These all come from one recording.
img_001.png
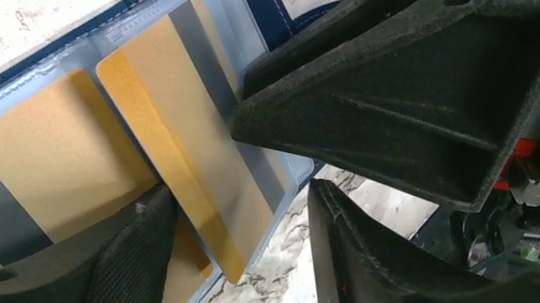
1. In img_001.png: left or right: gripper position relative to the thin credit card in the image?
right
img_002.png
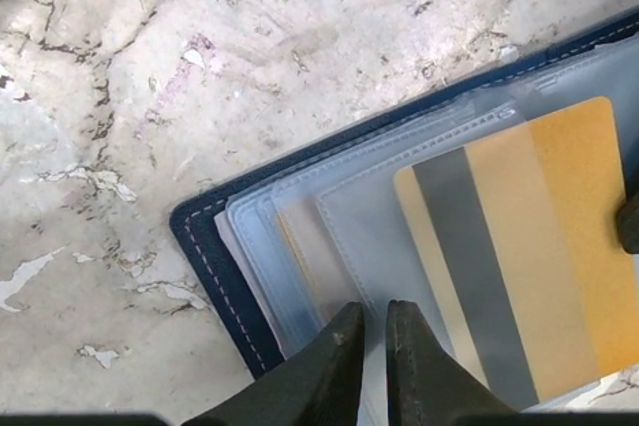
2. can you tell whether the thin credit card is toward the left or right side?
right
